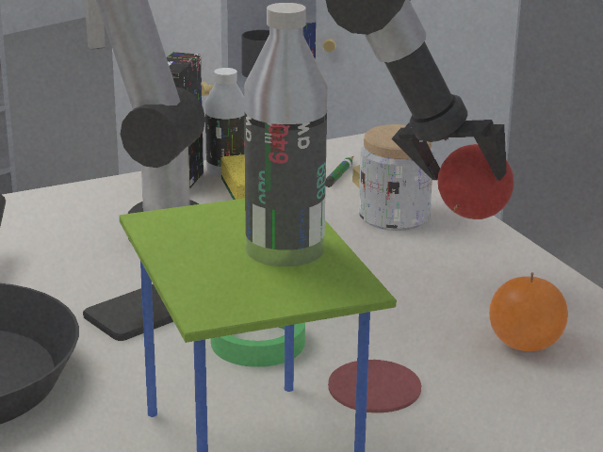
The camera is separated from pixel (524, 171) by 3.55 m.
From the viewpoint of this photo, pixel (38, 352) is 1.29 m away.
The marker at (338, 171) is at a depth of 1.71 m.
A string stretched from the coaster at (382, 386) to the marker at (338, 171) would measure 0.52 m.
Between the bottle at (285, 145) and the coaster at (382, 386), the nearer to the camera turns out to be the bottle.
The distance of the bottle at (285, 145) from pixel (150, 275) is about 0.15 m.
Between pixel (36, 240) and pixel (150, 275), the lens is nearest to pixel (150, 275).
Ranking pixel (303, 260) and pixel (89, 76) by depth, the farther comes out as pixel (89, 76).
